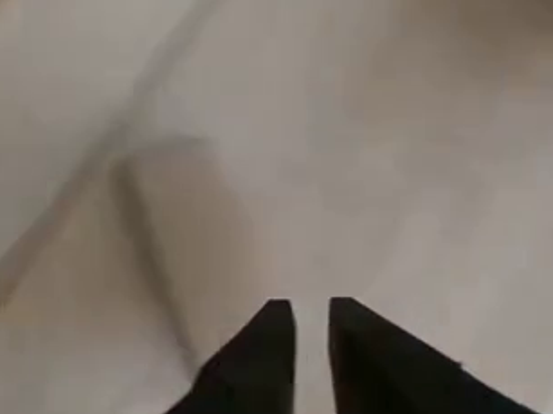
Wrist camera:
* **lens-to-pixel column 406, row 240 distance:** 20.1 cm.
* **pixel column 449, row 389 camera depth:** 7.0 cm.
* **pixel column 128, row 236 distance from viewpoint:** 16.8 cm.
